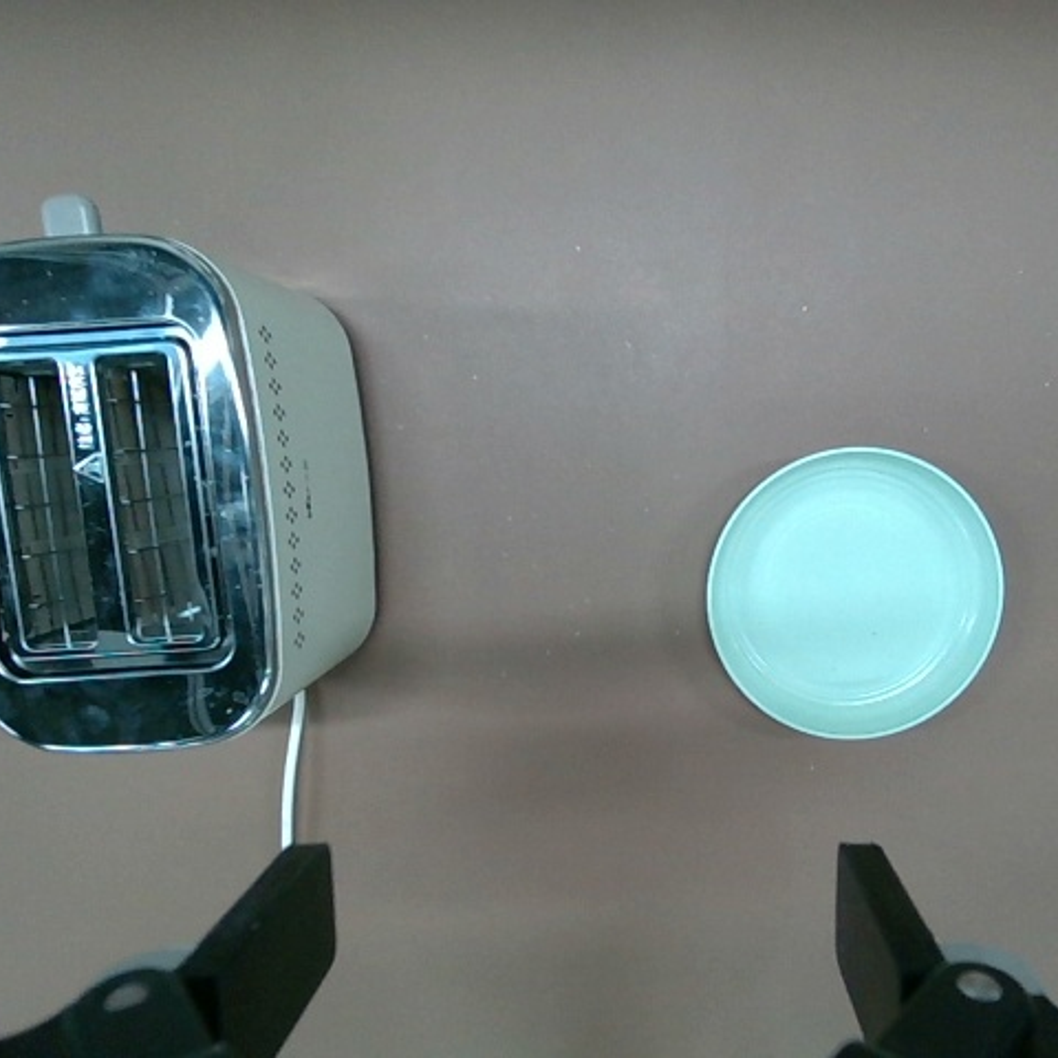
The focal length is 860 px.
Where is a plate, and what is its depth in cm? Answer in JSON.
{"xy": [858, 563], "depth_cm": 58.7}
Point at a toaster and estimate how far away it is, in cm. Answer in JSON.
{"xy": [153, 472], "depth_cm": 43.4}
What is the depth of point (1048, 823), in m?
0.615
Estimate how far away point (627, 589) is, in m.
0.595
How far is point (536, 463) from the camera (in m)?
0.584
